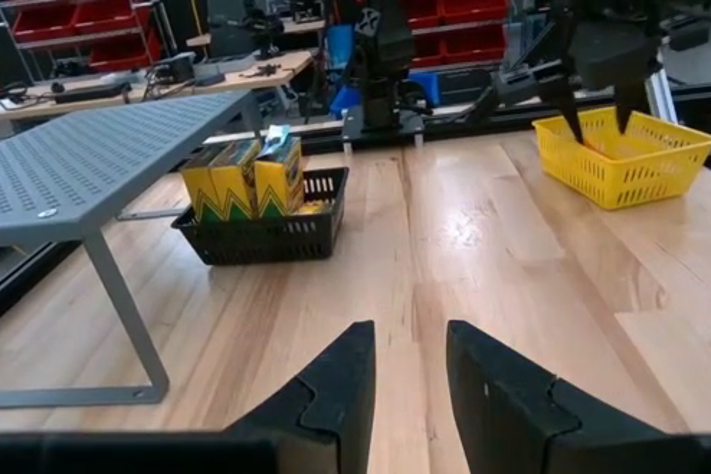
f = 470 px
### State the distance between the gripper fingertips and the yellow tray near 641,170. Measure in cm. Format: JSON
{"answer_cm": 41.4}

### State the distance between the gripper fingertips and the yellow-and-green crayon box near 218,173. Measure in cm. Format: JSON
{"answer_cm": 35.0}

